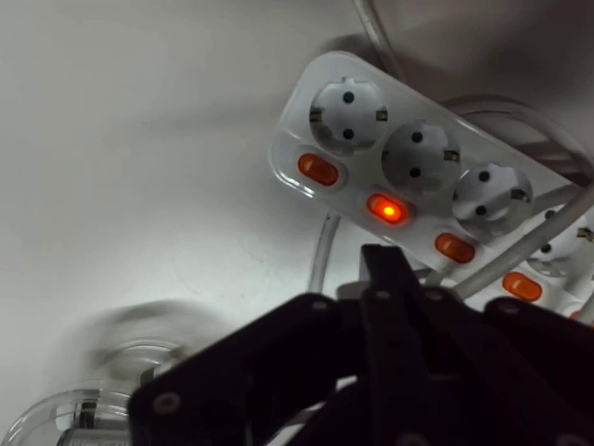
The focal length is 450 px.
<question>Could you estimate how far the surface at (130, 419) is from the camera?</question>
<answer>80 millimeters</answer>
<question>Judge whether the surface at (215, 96) lies more than 500 millimeters away from the camera.</question>
<answer>no</answer>
<question>how far away is the end switch at (318, 169) from the camera in this shot</question>
<answer>243 millimeters</answer>
